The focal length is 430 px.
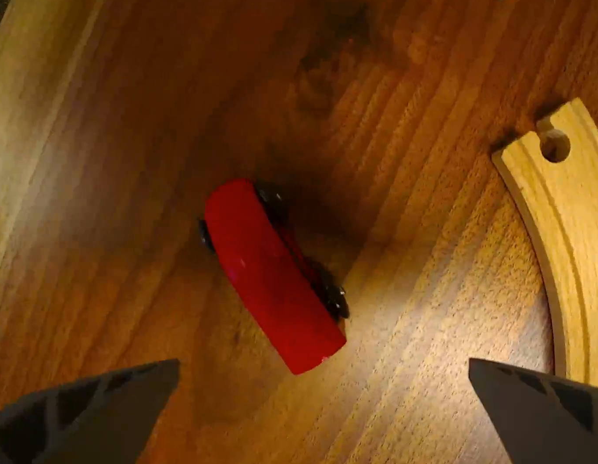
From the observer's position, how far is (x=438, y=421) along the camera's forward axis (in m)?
0.173

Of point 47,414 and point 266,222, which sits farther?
point 266,222

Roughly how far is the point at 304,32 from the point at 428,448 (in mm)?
181

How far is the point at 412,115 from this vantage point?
0.165 m

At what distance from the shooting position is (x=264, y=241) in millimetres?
140

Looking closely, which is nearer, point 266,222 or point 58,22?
point 266,222

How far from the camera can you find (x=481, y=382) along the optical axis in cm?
10.0

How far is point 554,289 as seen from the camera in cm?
15.7

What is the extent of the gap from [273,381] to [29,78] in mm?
165

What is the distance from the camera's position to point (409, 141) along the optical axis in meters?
0.166

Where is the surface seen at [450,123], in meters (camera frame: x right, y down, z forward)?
(0.059, -0.043, 0.164)

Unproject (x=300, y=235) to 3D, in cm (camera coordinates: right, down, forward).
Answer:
(0.0, 0.1, 17.1)

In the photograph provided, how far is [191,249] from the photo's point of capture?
175mm

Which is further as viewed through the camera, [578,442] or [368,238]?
[368,238]

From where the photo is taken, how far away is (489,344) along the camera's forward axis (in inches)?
6.65

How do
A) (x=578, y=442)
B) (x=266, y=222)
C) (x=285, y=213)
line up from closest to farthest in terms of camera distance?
(x=578, y=442) → (x=266, y=222) → (x=285, y=213)

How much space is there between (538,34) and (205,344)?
7.35 inches

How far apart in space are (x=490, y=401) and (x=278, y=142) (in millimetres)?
119

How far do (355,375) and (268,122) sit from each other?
110 mm

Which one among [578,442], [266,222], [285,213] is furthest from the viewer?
[285,213]

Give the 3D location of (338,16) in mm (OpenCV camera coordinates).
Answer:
(15, -85, 165)

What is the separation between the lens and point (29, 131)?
176mm

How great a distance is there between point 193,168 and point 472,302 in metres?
0.126
